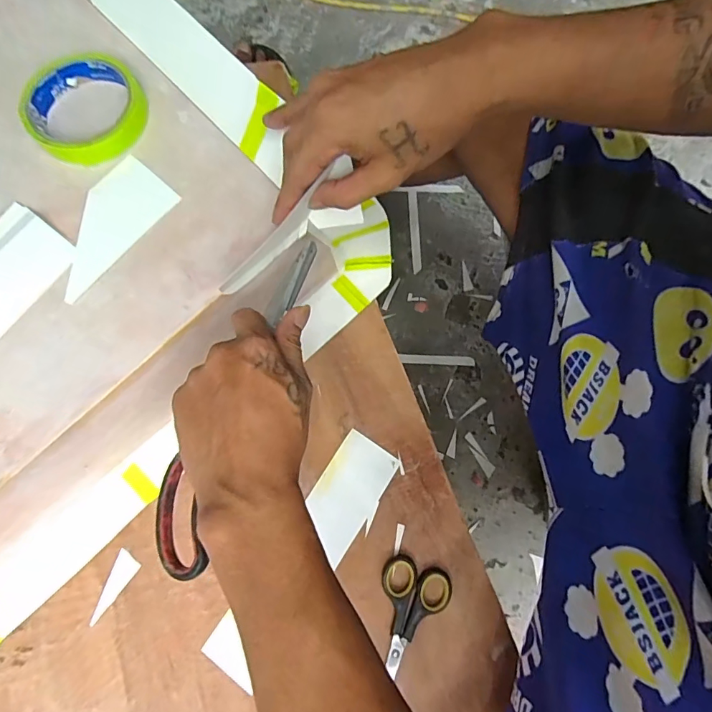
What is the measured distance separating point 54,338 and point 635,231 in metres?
0.466

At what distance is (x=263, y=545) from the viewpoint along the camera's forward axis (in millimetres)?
217

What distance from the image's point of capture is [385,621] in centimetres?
38.7

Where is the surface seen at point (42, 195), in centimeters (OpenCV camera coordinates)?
(-24.3, -12.5, 34.3)

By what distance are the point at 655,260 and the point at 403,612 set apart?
0.369m

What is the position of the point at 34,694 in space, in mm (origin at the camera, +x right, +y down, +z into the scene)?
(-286, 301, 388)

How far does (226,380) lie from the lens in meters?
0.262

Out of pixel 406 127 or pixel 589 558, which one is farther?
pixel 589 558

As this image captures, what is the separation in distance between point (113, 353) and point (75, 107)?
216 millimetres

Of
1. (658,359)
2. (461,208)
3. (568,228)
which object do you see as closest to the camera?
(658,359)

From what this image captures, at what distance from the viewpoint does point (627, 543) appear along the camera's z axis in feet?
1.012

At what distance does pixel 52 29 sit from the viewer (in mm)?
381

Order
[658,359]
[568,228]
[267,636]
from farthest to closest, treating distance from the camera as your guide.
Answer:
[568,228] > [658,359] > [267,636]

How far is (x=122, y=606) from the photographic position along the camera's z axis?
15.80 inches

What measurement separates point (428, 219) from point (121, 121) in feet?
1.632

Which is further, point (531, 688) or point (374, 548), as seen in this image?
point (374, 548)

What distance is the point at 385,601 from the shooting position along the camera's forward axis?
15.44 inches

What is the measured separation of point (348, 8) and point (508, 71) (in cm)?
83.1

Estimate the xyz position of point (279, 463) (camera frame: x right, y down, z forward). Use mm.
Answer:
(-43, 60, 245)

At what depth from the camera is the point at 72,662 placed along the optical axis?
39.3 centimetres

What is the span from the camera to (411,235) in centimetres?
73.7

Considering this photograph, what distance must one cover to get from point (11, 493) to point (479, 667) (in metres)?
0.400

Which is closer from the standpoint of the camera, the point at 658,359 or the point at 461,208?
the point at 658,359
